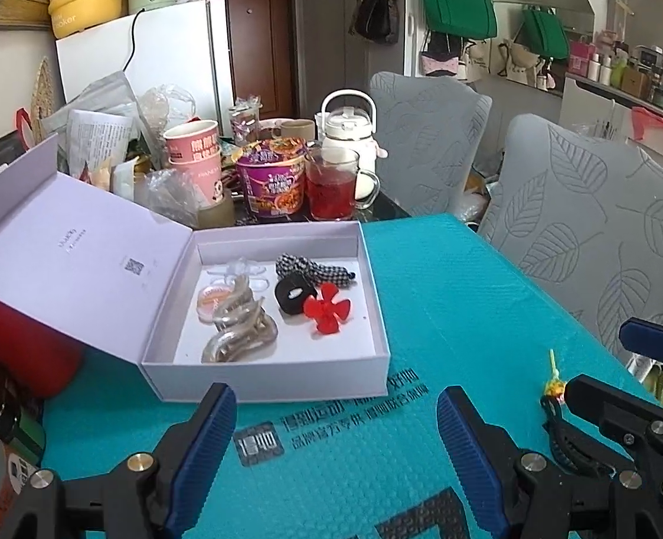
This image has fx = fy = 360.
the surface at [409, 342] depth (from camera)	372mm
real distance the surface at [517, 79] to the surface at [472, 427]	2583mm
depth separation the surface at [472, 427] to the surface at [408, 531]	129mm
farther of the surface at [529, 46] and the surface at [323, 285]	the surface at [529, 46]
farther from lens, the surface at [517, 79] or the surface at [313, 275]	the surface at [517, 79]
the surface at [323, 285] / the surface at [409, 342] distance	109mm
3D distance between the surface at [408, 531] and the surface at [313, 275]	295mm
